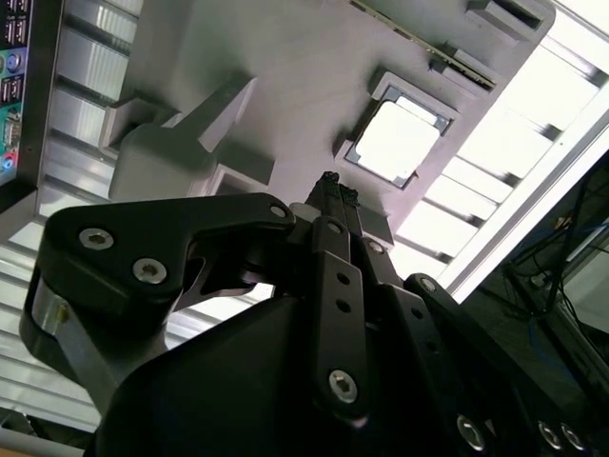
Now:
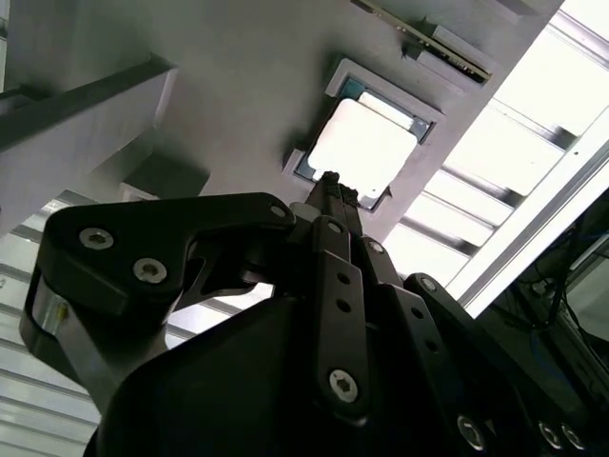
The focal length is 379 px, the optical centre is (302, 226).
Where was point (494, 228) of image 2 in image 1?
[497, 205]
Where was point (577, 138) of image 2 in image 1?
[562, 132]
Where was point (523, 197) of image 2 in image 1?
[520, 179]
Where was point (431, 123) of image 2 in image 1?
[450, 120]
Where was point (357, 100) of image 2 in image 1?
[395, 102]
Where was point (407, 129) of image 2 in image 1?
[432, 124]
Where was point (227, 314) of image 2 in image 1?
hidden
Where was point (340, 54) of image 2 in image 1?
[382, 68]
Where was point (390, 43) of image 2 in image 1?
[420, 60]
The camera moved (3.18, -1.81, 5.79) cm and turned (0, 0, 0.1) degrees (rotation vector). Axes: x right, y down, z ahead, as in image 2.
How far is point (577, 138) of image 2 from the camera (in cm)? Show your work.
In image 1: (562, 132)
Lens distortion: small
Corrected for the turn = (562, 132) rotated by (0, 0, -0.1) degrees = (562, 132)
Parallax in x = 562 − 577 = -15 px
Pixels from centre = 562 − 302 = 260 px
Depth = (focal length × move right − pixels from centre × move ahead) ÷ parallax = (379 × 3.18 − 260 × 5.79) ÷ (-15) = (1205.22 − 1505.4) ÷ (-15) = -300.18 ÷ (-15) = 20.0 cm
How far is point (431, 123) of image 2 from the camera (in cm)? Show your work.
In image 1: (450, 120)
Lens distortion: small
Corrected for the turn = (450, 120) rotated by (0, 0, -0.1) degrees = (450, 120)
Parallax in x = 450 − 431 = 19 px
Pixels from centre = 450 − 302 = 148 px
Depth = (focal length × move right − pixels from centre × move ahead) ÷ parallax = (379 × 3.18 − 148 × 5.79) ÷ 19 = (1205.22 − 856.92) ÷ 19 = 348.3 ÷ 19 = 18.3 cm
